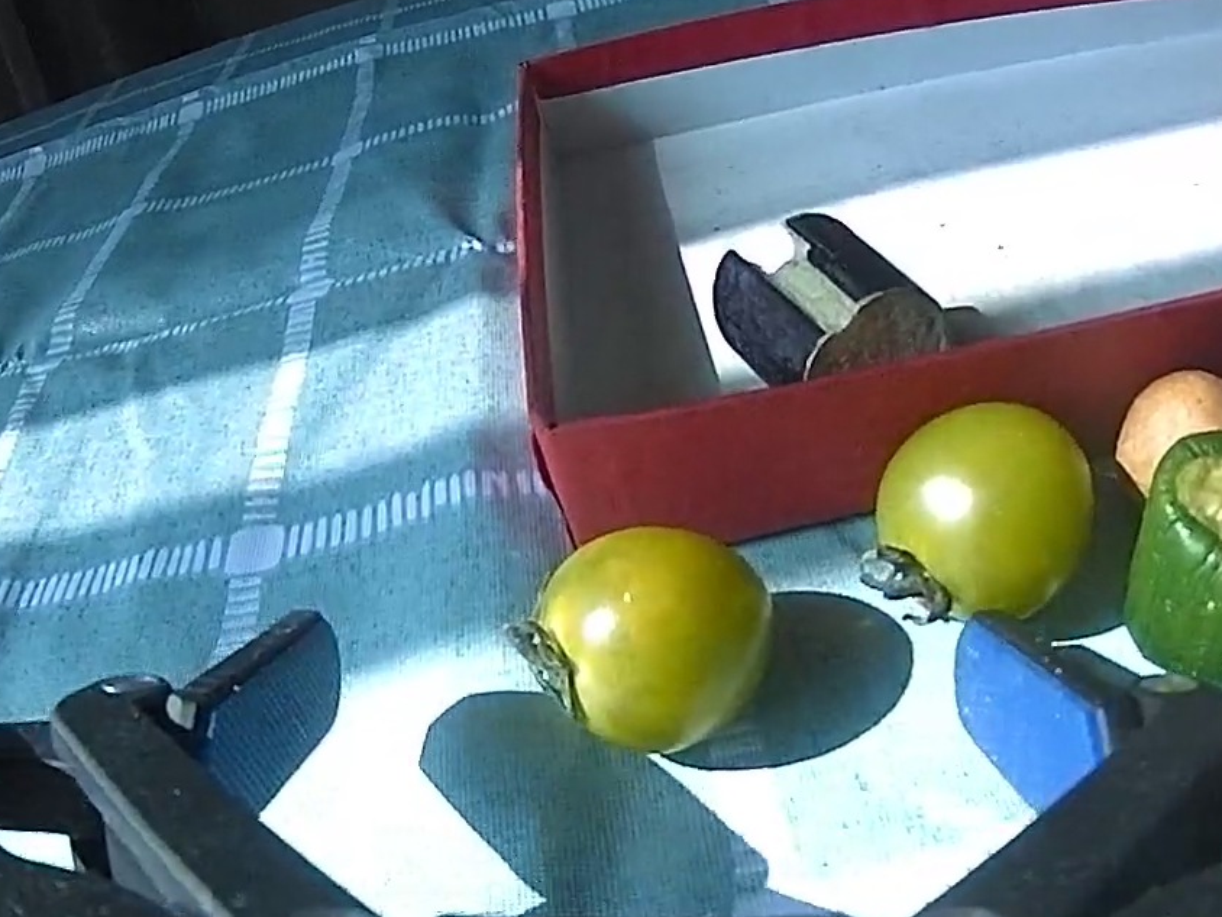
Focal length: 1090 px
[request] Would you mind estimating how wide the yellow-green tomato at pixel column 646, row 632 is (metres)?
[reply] Approx. 0.033m
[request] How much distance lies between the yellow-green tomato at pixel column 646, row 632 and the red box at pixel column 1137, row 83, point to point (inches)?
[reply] Approx. 10.2in
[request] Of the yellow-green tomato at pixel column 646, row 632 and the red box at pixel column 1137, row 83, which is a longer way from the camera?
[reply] The red box
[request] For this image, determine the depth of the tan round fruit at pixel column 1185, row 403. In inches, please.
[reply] Approx. 6.5in
